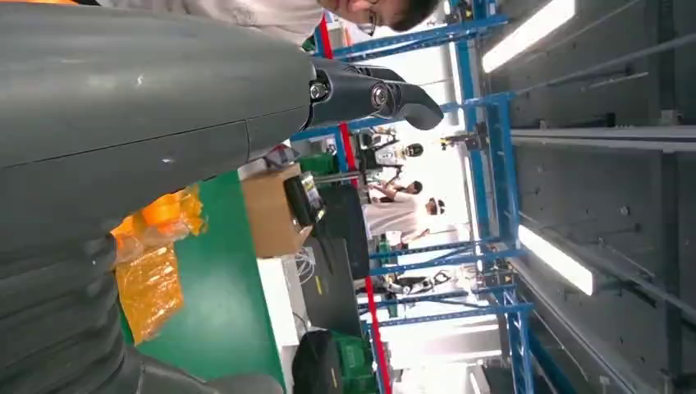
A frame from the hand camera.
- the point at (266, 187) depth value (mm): 862
